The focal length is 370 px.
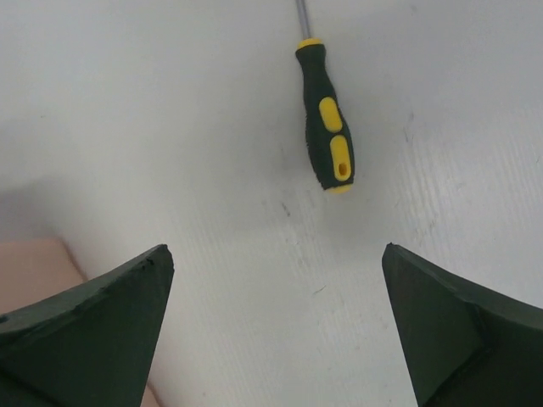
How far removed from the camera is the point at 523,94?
0.228 metres

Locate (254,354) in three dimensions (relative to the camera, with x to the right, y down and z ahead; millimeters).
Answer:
(-14, 125, 301)

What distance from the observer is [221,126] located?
0.276 meters

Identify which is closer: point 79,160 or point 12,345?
point 12,345

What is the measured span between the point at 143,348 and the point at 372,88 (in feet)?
0.694

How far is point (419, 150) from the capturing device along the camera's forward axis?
0.248 meters

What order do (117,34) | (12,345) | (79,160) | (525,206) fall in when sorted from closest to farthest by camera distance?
(12,345)
(525,206)
(117,34)
(79,160)

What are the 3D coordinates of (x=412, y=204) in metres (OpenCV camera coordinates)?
(0.099, 0.001, 0.254)

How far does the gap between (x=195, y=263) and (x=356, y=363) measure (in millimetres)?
150

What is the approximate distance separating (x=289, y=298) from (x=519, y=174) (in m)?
0.184

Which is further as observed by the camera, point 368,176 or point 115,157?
point 115,157

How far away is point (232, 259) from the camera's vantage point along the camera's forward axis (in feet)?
0.958

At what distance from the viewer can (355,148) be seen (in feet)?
0.843

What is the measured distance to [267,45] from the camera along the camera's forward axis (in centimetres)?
26.0

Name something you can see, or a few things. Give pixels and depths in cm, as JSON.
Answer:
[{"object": "screwdriver", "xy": [326, 127], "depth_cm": 24.2}, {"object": "bin", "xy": [3, 281], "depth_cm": 25.4}]

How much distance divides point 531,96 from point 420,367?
0.675 ft

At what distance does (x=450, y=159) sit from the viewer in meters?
0.244

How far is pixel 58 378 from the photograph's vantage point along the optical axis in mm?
74
